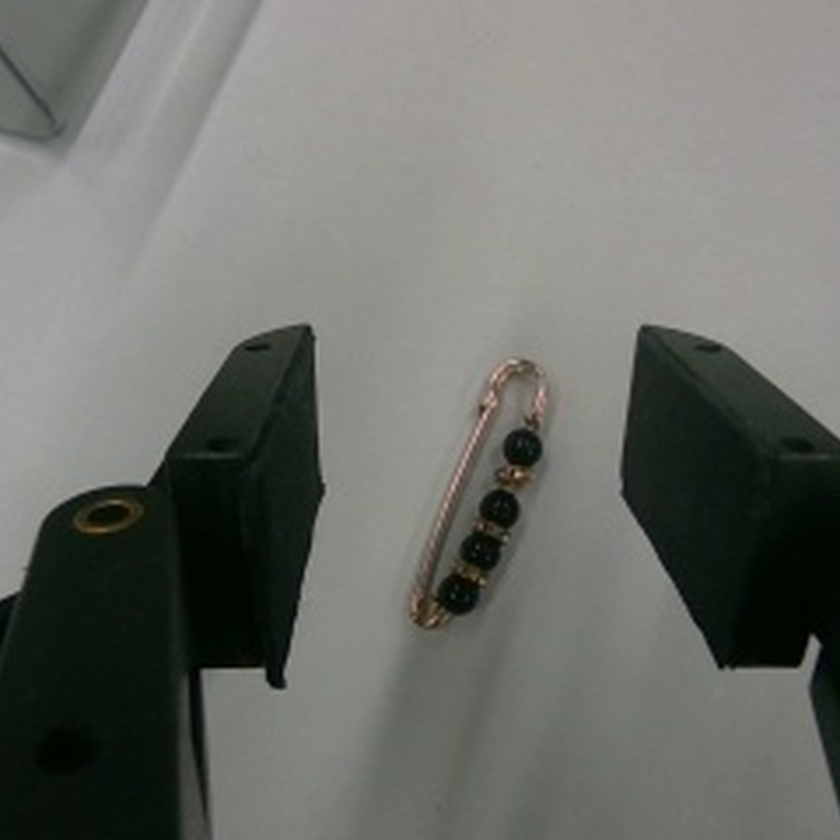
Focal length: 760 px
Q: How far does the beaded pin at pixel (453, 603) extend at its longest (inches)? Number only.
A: 2.2
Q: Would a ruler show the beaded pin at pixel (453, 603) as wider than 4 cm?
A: No.
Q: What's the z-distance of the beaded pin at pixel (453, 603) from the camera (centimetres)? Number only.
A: 14.0
